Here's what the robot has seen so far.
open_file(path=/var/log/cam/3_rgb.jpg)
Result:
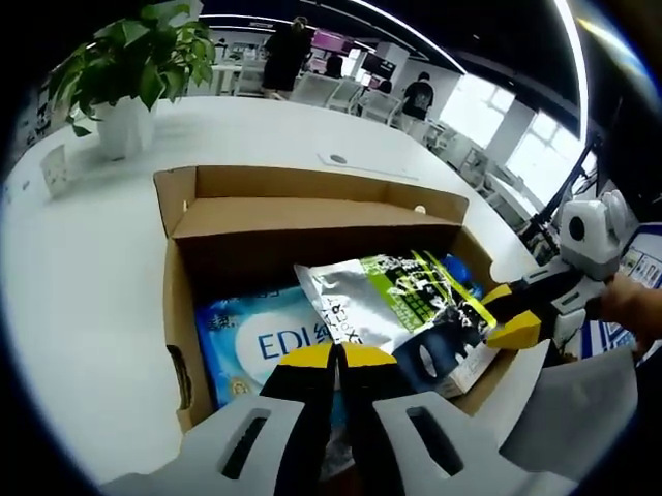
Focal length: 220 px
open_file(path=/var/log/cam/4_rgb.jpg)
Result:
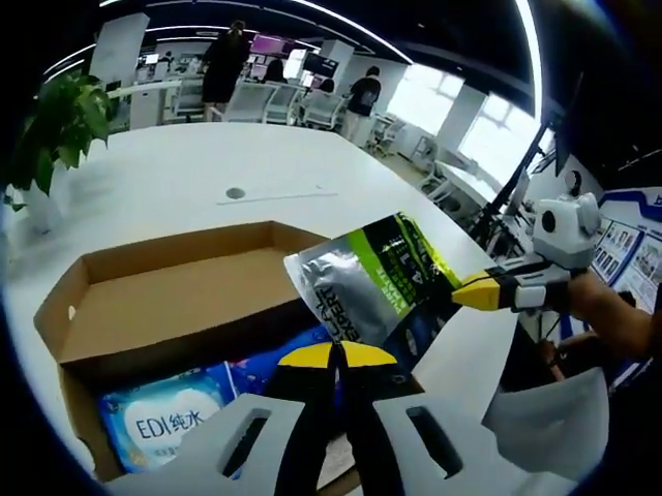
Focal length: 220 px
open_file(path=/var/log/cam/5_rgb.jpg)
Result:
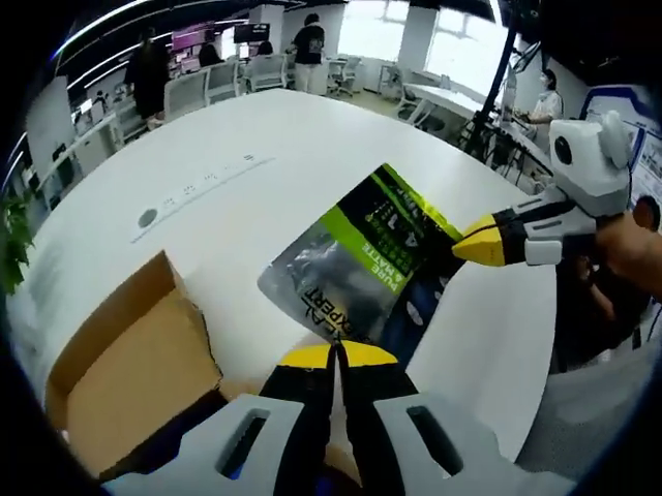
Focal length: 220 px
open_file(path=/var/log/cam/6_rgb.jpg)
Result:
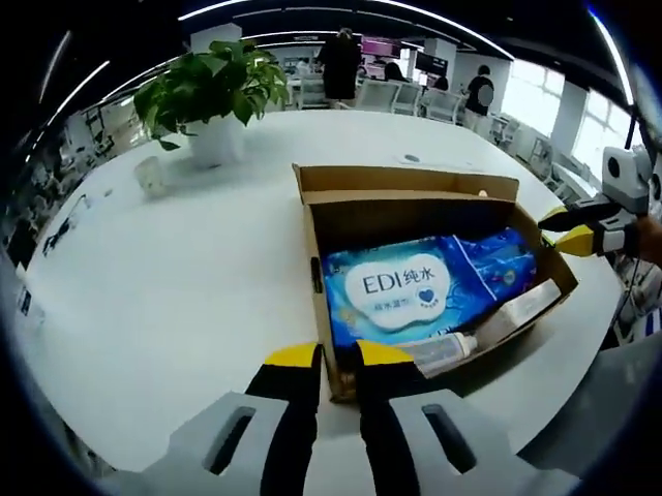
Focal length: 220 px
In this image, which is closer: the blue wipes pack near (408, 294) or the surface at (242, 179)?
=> The blue wipes pack near (408, 294) is closer.
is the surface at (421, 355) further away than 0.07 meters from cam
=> Yes.
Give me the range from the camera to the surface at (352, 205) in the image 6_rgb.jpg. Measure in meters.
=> Somewhere near 0.196 meters.
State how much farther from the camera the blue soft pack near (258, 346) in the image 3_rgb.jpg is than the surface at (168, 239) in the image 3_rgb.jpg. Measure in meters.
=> 0.037 meters farther.
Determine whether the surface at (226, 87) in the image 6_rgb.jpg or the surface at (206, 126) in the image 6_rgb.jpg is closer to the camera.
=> The surface at (226, 87) in the image 6_rgb.jpg is the nearer one.
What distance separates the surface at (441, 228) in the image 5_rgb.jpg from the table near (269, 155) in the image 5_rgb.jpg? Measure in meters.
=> Estimated: 0.325 meters.
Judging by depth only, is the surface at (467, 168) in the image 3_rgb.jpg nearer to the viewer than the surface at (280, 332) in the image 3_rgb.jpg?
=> No.
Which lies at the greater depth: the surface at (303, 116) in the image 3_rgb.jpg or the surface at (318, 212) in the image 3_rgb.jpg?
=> The surface at (303, 116) in the image 3_rgb.jpg, by depth.
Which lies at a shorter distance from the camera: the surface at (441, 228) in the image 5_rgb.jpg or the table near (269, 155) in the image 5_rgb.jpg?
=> The surface at (441, 228) in the image 5_rgb.jpg, it seems.
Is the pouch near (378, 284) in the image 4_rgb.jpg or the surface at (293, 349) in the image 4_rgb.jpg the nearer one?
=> It looks like the pouch near (378, 284) in the image 4_rgb.jpg is nearer.
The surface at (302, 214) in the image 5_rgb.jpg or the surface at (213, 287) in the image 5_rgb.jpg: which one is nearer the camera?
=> The closer one is the surface at (213, 287) in the image 5_rgb.jpg.
